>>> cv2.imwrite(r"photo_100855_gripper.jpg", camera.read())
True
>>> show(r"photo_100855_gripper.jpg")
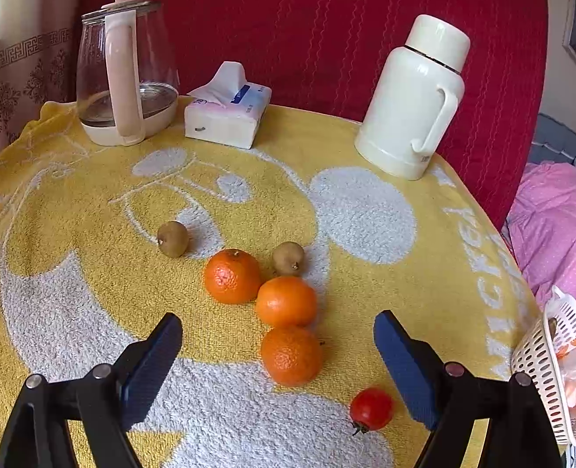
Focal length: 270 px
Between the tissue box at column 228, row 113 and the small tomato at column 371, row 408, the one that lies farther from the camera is the tissue box.
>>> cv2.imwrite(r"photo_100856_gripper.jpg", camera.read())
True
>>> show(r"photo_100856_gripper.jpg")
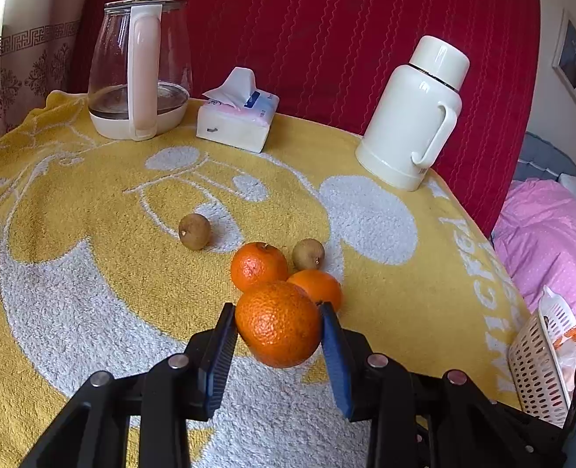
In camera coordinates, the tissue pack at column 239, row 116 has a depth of 30.4 cm.
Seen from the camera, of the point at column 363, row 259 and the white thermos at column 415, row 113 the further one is the white thermos at column 415, row 113.
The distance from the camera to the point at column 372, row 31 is 60.5 cm.
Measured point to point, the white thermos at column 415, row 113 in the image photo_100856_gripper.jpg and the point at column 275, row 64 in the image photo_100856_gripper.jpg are 48.2 cm apart.
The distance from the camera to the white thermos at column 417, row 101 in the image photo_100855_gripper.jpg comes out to 28.8 cm.
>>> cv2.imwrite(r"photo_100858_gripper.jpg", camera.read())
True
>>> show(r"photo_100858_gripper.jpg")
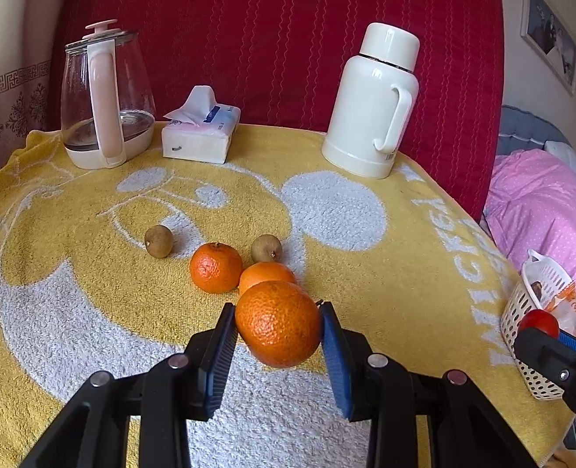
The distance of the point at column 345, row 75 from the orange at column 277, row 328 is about 38.3 cm.
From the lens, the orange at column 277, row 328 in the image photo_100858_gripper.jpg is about 9.5 cm away.
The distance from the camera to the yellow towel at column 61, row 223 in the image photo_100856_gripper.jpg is 16.8 cm.
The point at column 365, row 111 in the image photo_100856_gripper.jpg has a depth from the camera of 72.8 cm.
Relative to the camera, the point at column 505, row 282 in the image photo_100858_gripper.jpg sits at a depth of 26.9 cm.
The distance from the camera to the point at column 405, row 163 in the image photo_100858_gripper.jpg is 47.5 cm.
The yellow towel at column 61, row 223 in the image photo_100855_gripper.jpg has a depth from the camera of 18.4 cm.
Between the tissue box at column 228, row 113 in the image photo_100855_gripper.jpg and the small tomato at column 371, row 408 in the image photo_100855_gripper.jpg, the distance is 31.9 cm.
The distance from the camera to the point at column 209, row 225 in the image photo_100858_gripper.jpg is 24.9 cm.
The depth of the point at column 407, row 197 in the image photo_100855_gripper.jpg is 32.6 cm.
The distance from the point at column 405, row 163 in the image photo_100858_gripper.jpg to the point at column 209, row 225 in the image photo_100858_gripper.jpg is 39.9 cm.
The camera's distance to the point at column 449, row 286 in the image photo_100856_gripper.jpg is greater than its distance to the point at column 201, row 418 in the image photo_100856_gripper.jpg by 19.7 cm.
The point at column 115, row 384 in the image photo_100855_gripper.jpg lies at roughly 5.9 cm from the camera.
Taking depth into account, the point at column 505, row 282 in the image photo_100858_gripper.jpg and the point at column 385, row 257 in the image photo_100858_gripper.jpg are 19.6 cm apart.
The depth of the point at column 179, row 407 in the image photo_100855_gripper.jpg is 12.8 cm.
